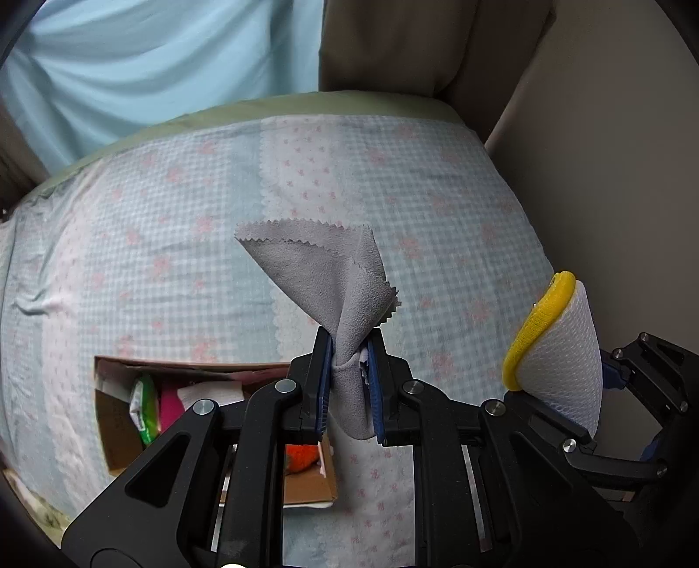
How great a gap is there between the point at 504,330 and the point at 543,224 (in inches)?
16.60

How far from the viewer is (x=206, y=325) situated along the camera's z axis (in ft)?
1.18

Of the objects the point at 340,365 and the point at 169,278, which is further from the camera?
the point at 169,278

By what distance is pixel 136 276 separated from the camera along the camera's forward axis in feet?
1.22

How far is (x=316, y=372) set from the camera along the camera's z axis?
0.09 m

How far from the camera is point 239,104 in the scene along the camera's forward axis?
558 millimetres

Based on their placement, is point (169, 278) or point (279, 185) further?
point (279, 185)

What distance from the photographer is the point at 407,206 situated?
474 mm

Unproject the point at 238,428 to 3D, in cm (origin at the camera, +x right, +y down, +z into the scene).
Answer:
(-3.2, 4.6, 6.2)

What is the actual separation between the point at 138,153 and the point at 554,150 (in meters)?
1.06

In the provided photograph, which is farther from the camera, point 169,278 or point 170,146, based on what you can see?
point 170,146

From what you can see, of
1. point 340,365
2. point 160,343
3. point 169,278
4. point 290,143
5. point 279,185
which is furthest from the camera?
point 290,143

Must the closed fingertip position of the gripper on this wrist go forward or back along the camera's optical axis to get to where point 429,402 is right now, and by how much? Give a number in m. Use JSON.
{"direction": "back", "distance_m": 0.060}

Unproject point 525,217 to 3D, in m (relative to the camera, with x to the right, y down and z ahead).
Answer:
(0.385, -0.109, 0.491)

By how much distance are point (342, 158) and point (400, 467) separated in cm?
54.6

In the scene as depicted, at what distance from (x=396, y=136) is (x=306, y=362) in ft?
1.85

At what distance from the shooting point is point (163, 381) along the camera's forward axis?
283 millimetres

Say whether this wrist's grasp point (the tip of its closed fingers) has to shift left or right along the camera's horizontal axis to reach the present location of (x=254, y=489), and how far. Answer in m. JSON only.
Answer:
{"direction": "left", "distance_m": 0.020}

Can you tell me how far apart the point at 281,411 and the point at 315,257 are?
0.232ft

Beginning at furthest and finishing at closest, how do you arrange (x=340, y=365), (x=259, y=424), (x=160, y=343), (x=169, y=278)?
(x=169, y=278) > (x=160, y=343) > (x=340, y=365) > (x=259, y=424)

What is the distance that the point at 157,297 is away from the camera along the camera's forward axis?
36.3 centimetres

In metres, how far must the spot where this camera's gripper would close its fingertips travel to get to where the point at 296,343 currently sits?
0.26

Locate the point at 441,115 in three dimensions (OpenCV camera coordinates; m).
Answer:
(0.245, -0.409, 0.612)

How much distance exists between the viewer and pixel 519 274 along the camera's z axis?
0.44 metres

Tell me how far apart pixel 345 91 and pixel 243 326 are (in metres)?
0.63

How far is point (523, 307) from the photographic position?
0.41 meters

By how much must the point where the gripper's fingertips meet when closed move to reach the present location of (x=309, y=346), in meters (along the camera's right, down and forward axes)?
(-0.057, 0.078, 0.240)
